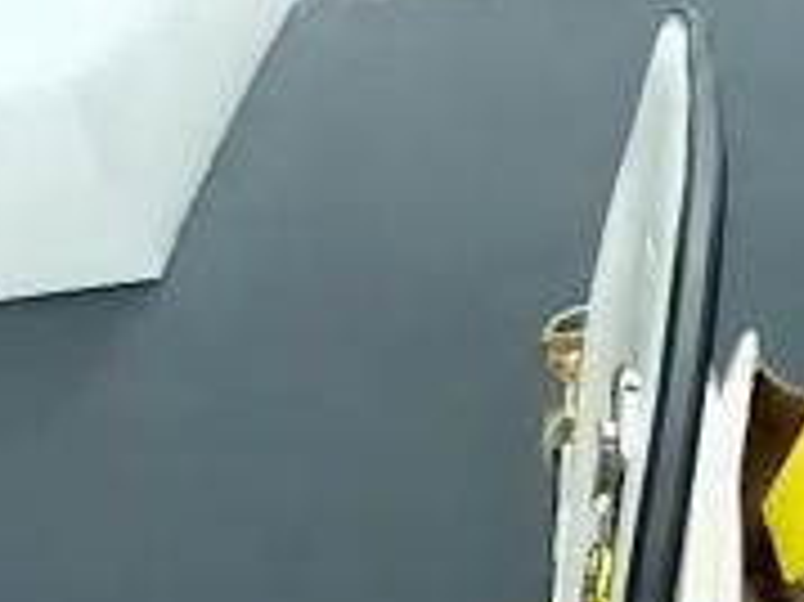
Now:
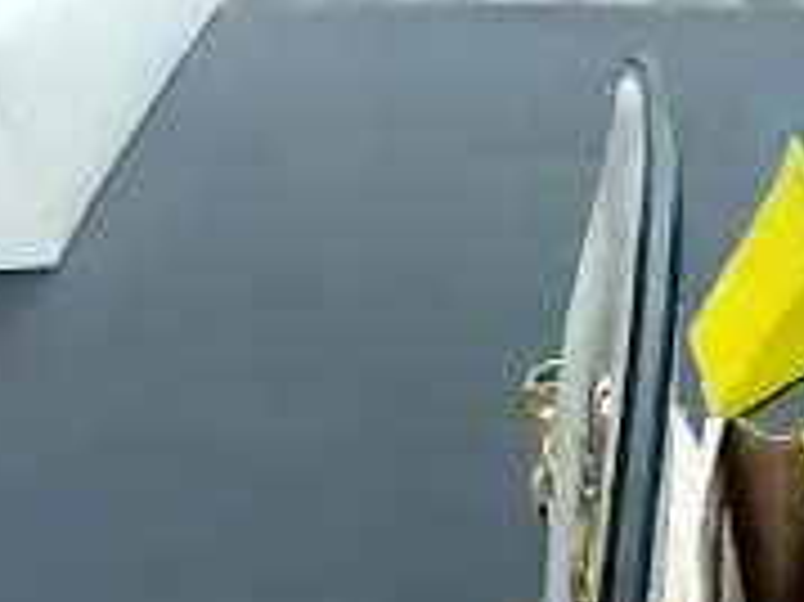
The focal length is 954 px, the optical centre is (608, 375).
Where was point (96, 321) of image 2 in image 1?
[195, 329]
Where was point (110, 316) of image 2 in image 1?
[208, 324]
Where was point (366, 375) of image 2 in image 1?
[463, 362]
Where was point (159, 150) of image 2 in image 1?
[248, 153]
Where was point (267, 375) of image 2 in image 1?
[369, 368]
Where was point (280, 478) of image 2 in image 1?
[387, 468]
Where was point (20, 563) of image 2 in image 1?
[145, 565]
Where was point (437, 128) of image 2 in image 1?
[517, 110]
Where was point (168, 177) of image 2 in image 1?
[259, 180]
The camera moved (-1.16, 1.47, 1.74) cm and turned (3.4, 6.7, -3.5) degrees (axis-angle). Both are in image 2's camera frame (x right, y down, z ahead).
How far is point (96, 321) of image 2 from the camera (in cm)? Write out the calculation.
Same point in image 1: (195, 329)
Lens distortion: too large to triangulate
Estimated depth ≈ 44.0 cm
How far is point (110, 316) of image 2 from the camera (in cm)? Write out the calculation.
Same point in image 1: (208, 324)
Lens distortion: too large to triangulate
Estimated depth ≈ 44.3 cm
